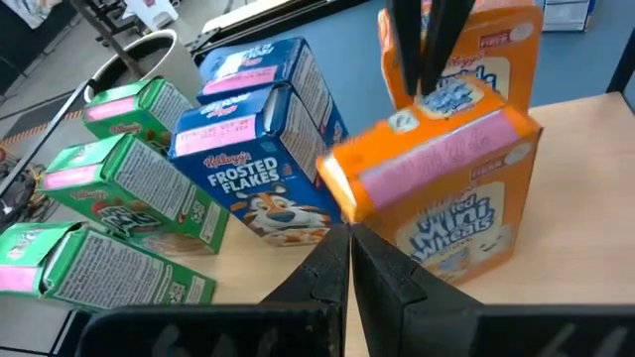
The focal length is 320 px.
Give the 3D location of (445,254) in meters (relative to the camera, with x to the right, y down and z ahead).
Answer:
(0.062, 0.036, 0.157)

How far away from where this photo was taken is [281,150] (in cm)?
16.5

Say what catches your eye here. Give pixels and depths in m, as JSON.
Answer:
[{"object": "orange box", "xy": [447, 170], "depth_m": 0.110}, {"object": "shelf", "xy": [573, 159], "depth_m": 0.217}]

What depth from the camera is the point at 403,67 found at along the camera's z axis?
0.132 meters

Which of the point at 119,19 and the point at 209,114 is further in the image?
the point at 119,19

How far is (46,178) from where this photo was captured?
0.723 ft

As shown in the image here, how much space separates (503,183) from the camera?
0.410 ft

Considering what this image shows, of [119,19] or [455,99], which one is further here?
[119,19]

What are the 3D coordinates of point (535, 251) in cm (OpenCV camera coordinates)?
(13.2, 4.3, 19.5)

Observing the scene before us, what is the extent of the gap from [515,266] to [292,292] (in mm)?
184

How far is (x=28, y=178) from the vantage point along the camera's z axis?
8.360ft

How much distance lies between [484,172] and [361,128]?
0.252 metres

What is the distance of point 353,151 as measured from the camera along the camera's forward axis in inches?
4.79

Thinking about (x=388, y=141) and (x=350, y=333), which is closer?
(x=388, y=141)

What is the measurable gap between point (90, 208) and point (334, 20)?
44.8cm

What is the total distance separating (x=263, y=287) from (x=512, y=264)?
0.174m

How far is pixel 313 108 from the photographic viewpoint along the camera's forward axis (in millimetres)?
208

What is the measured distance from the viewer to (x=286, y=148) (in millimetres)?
165
